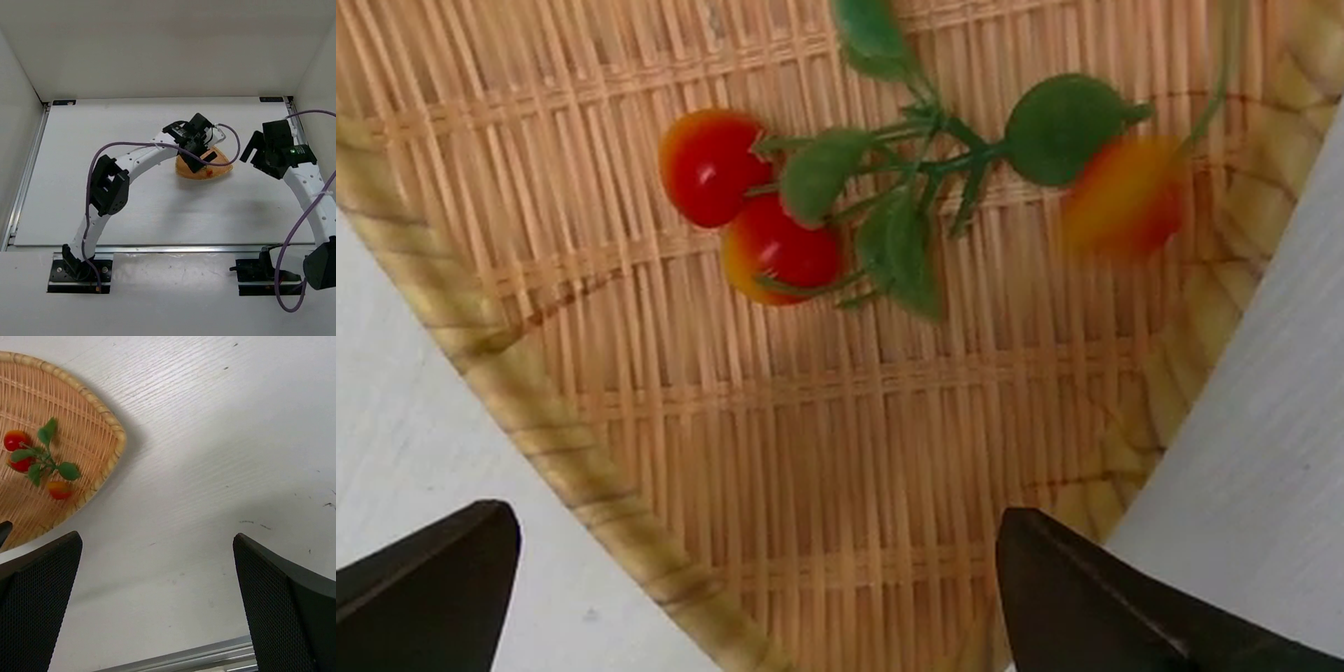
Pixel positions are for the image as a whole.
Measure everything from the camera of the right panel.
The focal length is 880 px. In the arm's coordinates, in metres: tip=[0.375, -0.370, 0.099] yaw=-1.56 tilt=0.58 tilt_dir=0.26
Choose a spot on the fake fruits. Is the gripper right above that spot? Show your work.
Fake fruits: at (823, 209)
Going straight down, the gripper lands at: (806, 412)
Offset right in the picture ~ 0.008 m
Offset up in the picture ~ 0.050 m
Picture right, in the arm's axes = (cos(yaw), sin(yaw)) = (cos(-1.56), sin(-1.56)) = (0.011, -1.000)
Picture up, in the arm's axes = (-sin(yaw), cos(yaw)) = (1.000, 0.011)
Move = offset right * picture right + offset up * picture up = 0.008 * (0.011, -1.000) + 0.050 * (1.000, 0.011) = (0.050, -0.007) m
New position = tip + move = (0.375, -0.370) + (0.050, -0.007) = (0.425, -0.377) m
Length of the move = sqrt(0.050**2 + (-0.007)**2) = 0.050 m
Lined up (within 0.02 m)? 0.050 >= 0.02, so no
